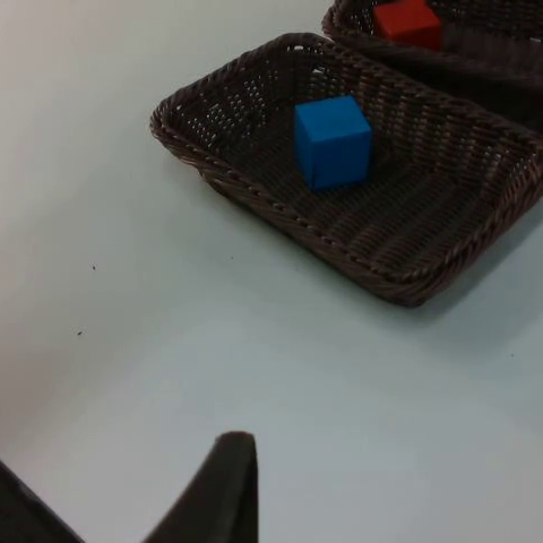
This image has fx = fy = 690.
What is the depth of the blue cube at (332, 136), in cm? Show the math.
Real size ≈ 6.9 cm
Edge pixels: (327, 100), (341, 185)
Size in pixels = √((341 - 327)² + (185 - 100)²) = 86 px
Distance from the camera = focal length · real size / size in pixels = 690 · 6.9 / 86 = 55.4 cm
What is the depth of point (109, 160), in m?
0.63
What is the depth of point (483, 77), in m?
0.58
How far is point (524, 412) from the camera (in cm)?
44.1
